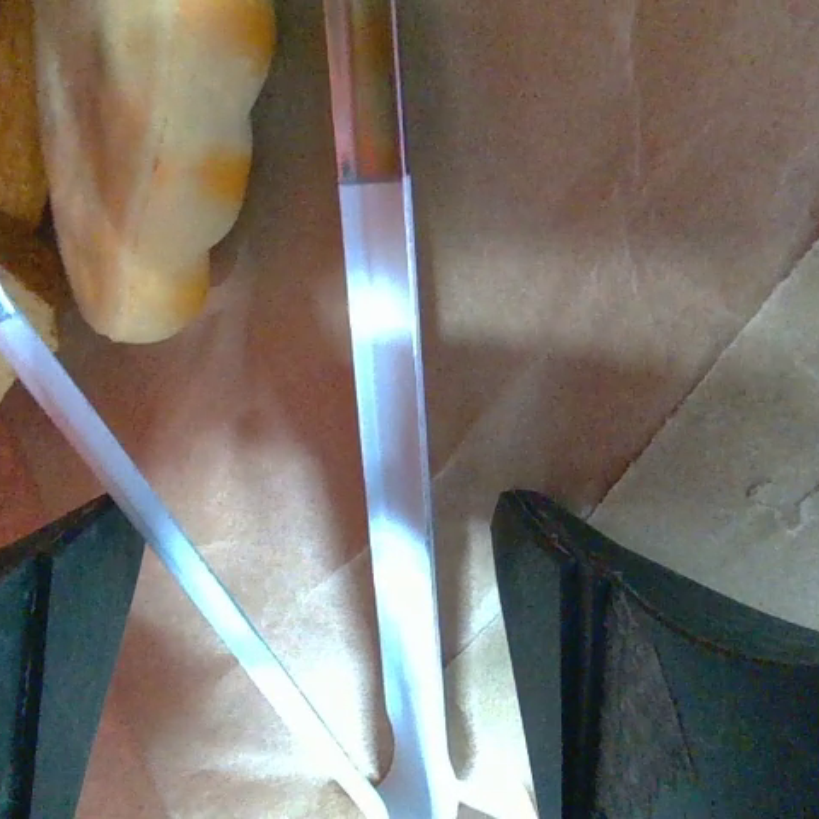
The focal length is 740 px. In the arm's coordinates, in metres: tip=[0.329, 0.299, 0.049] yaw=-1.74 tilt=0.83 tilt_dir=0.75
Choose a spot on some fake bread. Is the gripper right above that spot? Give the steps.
Fake bread: at (144, 152)
Going straight down, the gripper lands at: (387, 462)
Error right in the picture ≈ -0.015 m
Error up in the picture ≈ 0.068 m
Picture right, in the arm's axes = (cos(yaw), sin(yaw)) = (cos(-1.74), sin(-1.74)) = (-0.168, -0.986)
Picture up, in the arm's axes = (-sin(yaw), cos(yaw)) = (0.986, -0.168)
Move = error right × picture right + error up × picture up = -0.015 × (-0.168, -0.986) + 0.068 × (0.986, -0.168) = (0.070, 0.003) m
New position = tip + move = (0.329, 0.299) + (0.070, 0.003) = (0.399, 0.302) m
Distance to move = √(0.070² + 0.003²) = 0.070 m
Lined up (within 0.02 m)? 0.070 ≥ 0.02, so no
